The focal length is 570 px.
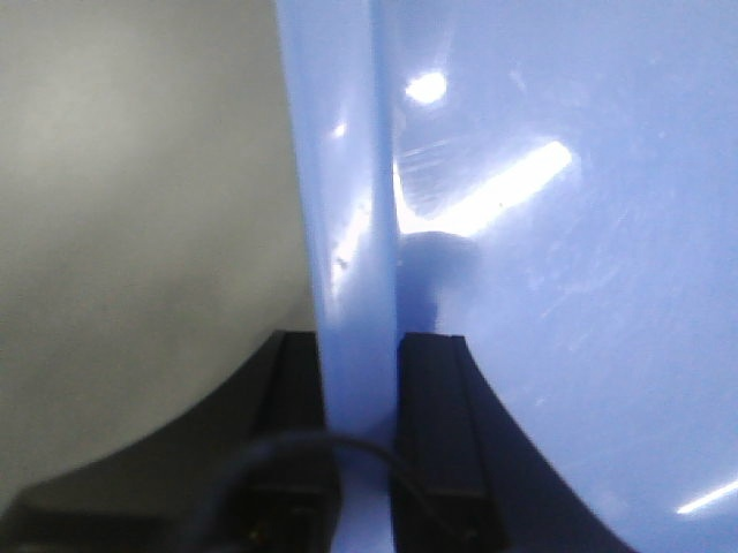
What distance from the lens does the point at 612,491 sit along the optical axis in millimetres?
173

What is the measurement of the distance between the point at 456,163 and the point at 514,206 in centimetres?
1.9

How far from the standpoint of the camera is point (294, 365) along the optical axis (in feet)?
0.315

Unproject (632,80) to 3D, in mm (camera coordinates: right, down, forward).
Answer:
(66, -41, 136)

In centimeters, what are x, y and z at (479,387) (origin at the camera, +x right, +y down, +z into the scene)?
(2.0, 2.2, 9.3)

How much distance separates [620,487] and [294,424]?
0.135 m

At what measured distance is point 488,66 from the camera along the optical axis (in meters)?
0.134

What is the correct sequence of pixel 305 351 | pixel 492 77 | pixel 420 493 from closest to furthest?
pixel 420 493 → pixel 305 351 → pixel 492 77

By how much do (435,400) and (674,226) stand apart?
0.096 m

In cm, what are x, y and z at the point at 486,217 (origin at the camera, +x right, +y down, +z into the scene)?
(3.3, -0.9, 14.4)

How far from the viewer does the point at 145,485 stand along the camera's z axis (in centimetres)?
6.1

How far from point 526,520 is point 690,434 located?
134 mm

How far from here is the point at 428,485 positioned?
6.9 cm

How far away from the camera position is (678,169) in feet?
0.468

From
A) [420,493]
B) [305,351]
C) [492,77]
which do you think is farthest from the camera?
[492,77]

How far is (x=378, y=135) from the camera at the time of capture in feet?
0.273

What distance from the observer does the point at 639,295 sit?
15.1cm

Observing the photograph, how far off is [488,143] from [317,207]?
6.8 centimetres

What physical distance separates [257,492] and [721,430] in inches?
6.16

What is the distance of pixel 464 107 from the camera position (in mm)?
136

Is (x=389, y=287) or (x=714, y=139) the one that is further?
(x=714, y=139)

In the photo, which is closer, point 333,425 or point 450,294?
point 333,425

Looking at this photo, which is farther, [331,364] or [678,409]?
[678,409]
